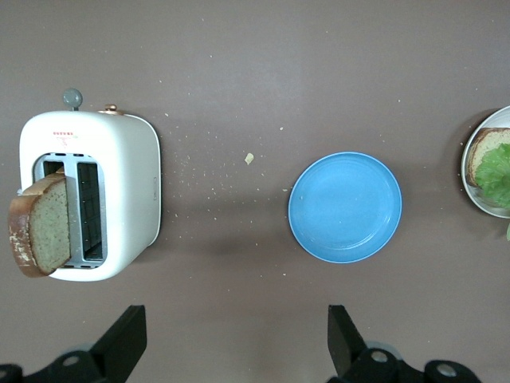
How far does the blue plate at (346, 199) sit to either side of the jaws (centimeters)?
right 16.8 centimeters
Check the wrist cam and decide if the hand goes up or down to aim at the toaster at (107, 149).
up
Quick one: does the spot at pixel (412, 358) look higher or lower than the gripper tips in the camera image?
lower
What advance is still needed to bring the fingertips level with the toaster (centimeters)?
22.0 centimeters
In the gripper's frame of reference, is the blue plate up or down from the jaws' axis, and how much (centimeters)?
up 2.1 centimeters
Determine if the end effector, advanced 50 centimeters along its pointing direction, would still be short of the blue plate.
no
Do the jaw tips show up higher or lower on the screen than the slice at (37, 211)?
lower
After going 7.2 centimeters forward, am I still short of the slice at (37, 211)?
yes
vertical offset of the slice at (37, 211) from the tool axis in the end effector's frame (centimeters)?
up 2.9 centimeters
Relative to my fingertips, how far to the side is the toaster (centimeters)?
left 17.4 centimeters
